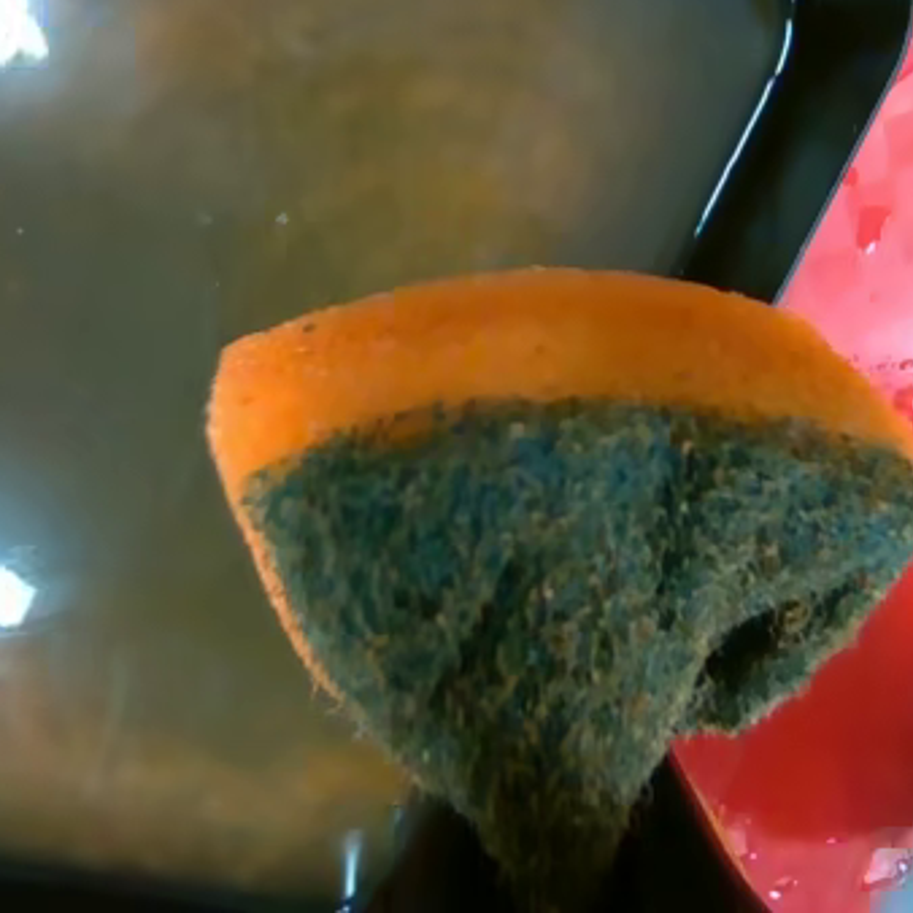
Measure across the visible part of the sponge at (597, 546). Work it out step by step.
Real size ≈ 5.3 cm
Edges: (354, 303), (763, 712)
Apparent size = √((763 - 354)² + (712 - 303)²) = 578 px
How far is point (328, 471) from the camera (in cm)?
6.2
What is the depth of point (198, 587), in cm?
19.4
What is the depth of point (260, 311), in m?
0.177
